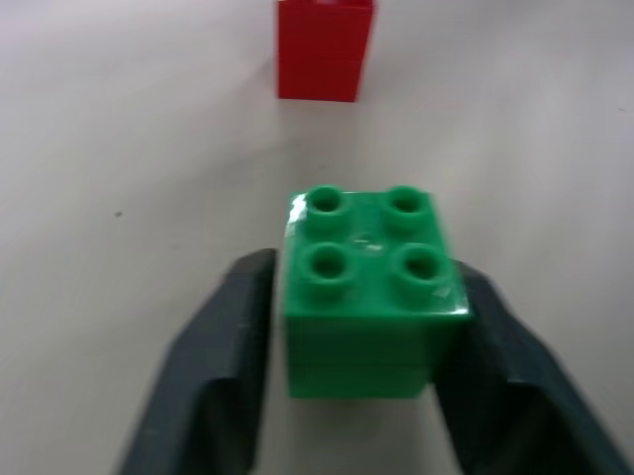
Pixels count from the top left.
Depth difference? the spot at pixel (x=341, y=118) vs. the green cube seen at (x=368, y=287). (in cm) 9.4
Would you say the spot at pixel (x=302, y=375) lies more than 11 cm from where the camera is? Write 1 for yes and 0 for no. 0
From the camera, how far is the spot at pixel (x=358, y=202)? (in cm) 8.7
